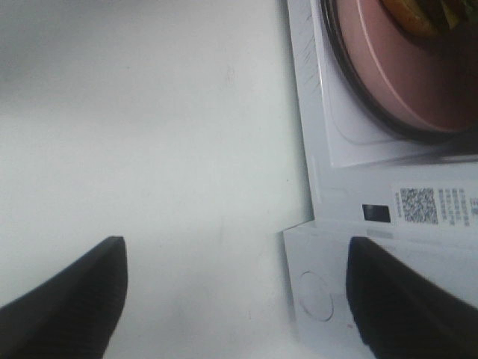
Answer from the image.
Q1. Sideways adjustment for the pink plate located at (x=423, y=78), in millimeters?
A1. 167 millimeters right

Q2. With 130 millimeters more along my pointing direction, would I still be short of the burger? (Y/N)
A2. Y

Q3. Determine the vertical component, in the gripper camera image, of the pink plate's offset from the gripper's pointing line. Measure in millimeters.
A3. 25 millimeters up

Q4. whats the distance to the microwave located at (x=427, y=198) from the gripper fingers
Measure in millimeters.
A4. About 124 millimeters

Q5. Robot, how far forward along the gripper's axis is the pink plate from your fingertips, in millimeters?
A5. About 231 millimeters

